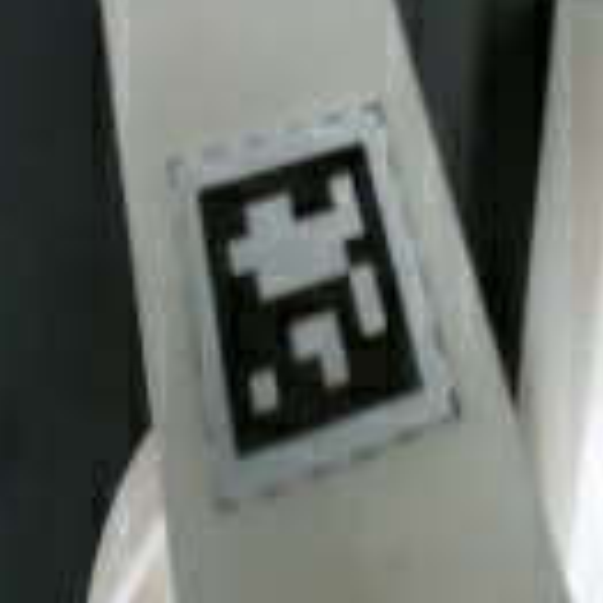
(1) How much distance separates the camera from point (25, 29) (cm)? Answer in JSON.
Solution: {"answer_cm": 15.3}
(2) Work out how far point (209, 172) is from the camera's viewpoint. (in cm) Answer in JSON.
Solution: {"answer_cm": 8.9}
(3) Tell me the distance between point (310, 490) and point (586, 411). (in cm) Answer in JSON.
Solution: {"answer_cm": 9.7}
